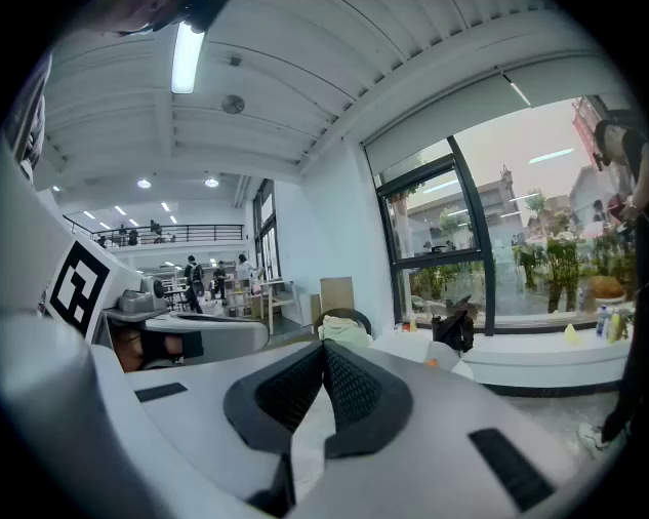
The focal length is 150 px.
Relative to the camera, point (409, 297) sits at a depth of one hundred fifty-five centimetres.
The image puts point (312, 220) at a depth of two hundred thirty-two centimetres.
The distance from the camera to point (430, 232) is one hundred thirty centimetres.
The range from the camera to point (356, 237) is one hundred sixty-four centimetres.
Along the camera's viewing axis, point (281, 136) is one hundred seventy-six centimetres out.
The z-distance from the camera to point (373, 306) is one hundred forty-nine centimetres.
